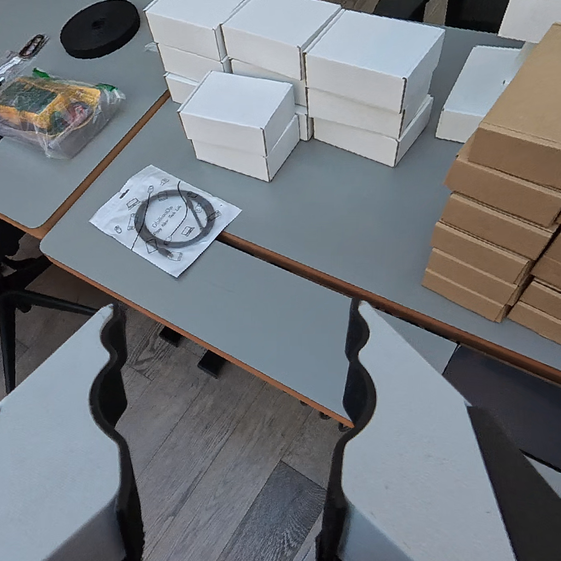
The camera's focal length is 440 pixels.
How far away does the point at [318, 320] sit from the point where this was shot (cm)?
Around 62.8 cm.

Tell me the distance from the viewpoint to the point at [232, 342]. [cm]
Approximately 62.3 cm.

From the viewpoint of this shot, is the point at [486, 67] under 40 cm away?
Nope

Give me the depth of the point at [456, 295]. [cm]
Maybe 60.4 cm.

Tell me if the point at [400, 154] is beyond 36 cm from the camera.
Yep

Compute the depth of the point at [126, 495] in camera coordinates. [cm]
Looks like 6.6 cm.

